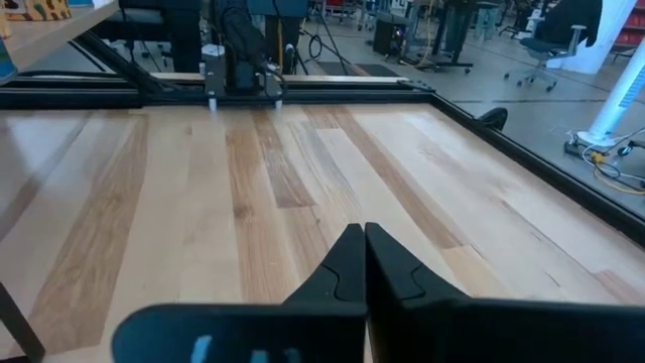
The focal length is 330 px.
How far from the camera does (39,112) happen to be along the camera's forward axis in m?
0.453

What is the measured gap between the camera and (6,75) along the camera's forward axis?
15.2cm

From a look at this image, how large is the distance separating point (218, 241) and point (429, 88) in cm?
55.7

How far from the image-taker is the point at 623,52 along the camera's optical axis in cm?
494.1

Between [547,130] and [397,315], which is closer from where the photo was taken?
[397,315]

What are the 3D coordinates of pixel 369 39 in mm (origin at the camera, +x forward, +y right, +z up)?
(5317, 662, 2369)

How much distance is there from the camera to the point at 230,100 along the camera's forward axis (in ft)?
1.746

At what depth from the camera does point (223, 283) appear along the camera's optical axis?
0.814ft

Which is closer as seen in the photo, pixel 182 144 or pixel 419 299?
pixel 419 299

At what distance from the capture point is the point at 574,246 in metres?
0.329

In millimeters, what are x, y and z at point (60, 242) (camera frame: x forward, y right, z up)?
(264, -219, -47)

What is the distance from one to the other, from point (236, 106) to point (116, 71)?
0.175m

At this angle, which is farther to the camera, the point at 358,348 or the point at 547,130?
the point at 547,130

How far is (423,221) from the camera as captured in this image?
339mm

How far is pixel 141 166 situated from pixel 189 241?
0.473 ft

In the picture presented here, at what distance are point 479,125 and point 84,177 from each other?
0.558 metres

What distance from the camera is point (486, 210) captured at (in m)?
0.368

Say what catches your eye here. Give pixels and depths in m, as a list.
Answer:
- table (302, 170): 0.396 m
